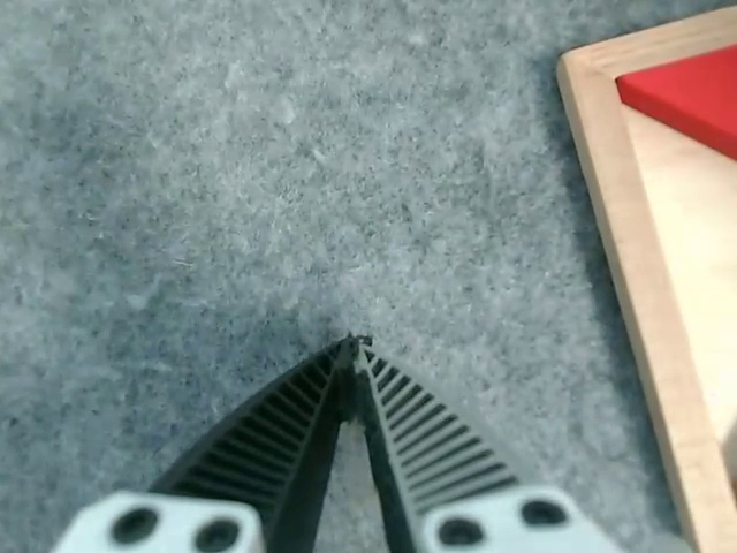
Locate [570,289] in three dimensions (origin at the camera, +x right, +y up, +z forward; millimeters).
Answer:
(51, -3, 130)

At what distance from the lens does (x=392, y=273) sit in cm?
13.7

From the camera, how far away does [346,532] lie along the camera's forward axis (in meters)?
0.132

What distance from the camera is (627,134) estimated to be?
125 millimetres

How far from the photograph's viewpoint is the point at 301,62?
14.6 centimetres

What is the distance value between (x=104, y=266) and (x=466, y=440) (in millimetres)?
113

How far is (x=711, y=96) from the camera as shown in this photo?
12.1 centimetres

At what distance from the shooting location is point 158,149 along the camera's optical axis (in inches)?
5.88

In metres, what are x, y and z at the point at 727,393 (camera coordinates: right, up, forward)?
(0.083, -0.027, 0.121)

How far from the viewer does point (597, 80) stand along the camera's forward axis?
126 millimetres

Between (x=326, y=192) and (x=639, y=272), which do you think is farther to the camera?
(x=326, y=192)

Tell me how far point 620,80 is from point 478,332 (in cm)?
7.0

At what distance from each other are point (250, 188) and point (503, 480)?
0.330 feet

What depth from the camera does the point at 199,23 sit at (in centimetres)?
15.2

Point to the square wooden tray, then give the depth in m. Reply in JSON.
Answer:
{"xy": [628, 230], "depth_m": 0.122}

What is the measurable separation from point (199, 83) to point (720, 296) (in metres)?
0.147

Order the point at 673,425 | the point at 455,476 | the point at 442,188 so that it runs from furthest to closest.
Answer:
the point at 442,188 > the point at 673,425 > the point at 455,476

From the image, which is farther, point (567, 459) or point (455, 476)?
point (567, 459)
